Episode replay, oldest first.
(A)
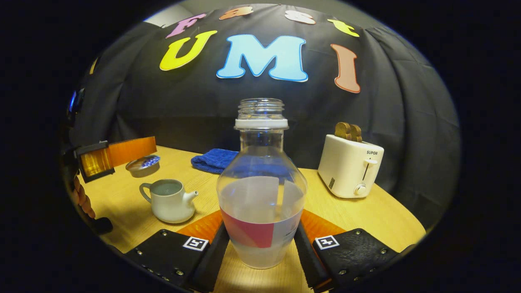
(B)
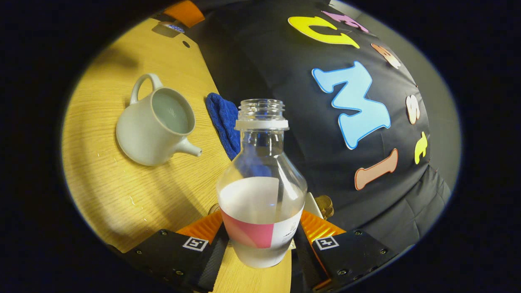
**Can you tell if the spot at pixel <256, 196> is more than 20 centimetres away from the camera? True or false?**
False.

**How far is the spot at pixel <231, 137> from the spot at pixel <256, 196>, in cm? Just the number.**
31.8

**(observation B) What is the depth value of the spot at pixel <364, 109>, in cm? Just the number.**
35.3

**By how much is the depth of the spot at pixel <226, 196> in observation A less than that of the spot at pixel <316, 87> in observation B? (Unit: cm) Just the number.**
28.6

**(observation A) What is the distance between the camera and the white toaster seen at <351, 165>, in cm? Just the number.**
24.1

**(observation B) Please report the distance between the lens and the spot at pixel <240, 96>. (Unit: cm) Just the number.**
40.8

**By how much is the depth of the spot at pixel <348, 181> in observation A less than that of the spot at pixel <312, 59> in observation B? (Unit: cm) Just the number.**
9.3

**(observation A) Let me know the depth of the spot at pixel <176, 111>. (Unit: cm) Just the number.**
47.8

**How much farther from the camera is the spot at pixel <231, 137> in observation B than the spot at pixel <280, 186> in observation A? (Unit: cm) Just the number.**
29.7

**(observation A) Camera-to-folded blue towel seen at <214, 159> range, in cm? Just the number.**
38.9

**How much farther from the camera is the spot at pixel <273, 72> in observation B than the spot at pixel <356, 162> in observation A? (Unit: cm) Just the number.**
13.7

